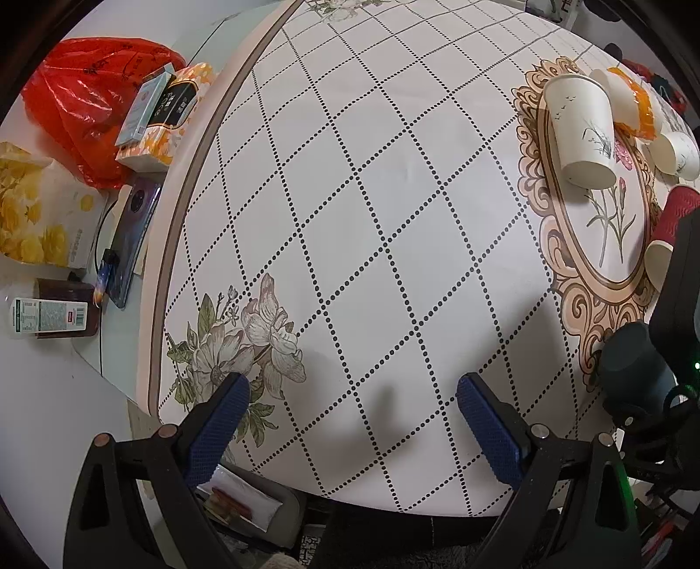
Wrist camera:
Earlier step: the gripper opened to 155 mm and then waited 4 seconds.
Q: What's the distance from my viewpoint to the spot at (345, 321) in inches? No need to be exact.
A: 7 inches from the camera.
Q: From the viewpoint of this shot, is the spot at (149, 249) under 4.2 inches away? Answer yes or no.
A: no
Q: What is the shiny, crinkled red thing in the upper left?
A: A plastic bag
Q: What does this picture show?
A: A gripper is held over a table with a diamond-patterned, floral cover, with paper cups on the right and a red bag, a bottle and other items off to the left.
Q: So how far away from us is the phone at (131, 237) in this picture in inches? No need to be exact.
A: Looks like 9 inches.
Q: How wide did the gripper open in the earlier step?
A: The gripper opened to 155 mm.
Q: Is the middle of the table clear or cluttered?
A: Clear
